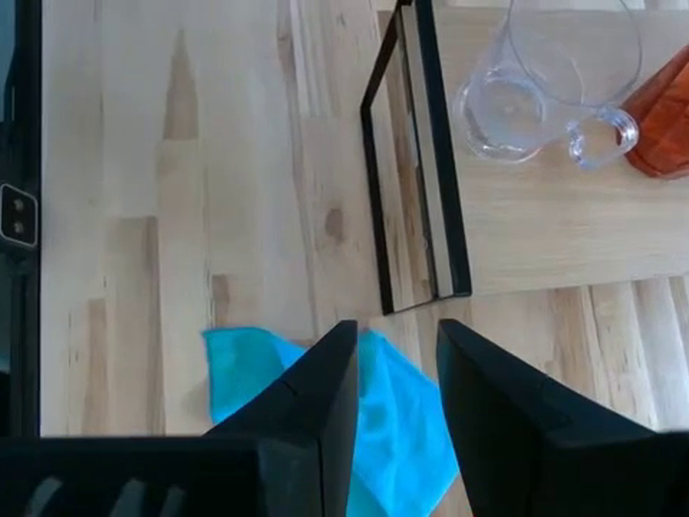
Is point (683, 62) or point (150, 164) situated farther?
point (150, 164)

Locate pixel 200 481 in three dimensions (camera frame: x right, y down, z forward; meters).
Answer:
(-0.011, 0.017, 0.035)

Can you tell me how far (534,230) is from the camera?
29.4cm

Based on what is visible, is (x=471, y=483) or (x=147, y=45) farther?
(x=147, y=45)

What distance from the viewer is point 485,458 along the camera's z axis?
76 millimetres

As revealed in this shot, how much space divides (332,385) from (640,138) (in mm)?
309

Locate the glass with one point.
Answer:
(521, 88)

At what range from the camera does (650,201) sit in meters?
0.307

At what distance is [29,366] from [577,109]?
1.431 feet

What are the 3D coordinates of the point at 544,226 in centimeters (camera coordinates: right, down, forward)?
(12.9, -2.1, 29.5)

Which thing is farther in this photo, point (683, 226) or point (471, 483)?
point (683, 226)

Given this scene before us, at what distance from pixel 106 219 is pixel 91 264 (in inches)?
1.66

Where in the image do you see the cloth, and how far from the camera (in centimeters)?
(385,417), 38.4 centimeters

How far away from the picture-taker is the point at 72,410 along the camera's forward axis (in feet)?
1.254

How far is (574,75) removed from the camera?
25.8 centimetres

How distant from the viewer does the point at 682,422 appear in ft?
1.412

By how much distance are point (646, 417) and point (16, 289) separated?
57.5cm

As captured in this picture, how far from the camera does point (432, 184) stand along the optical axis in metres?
0.267

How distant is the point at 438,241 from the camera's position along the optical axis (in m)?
0.262
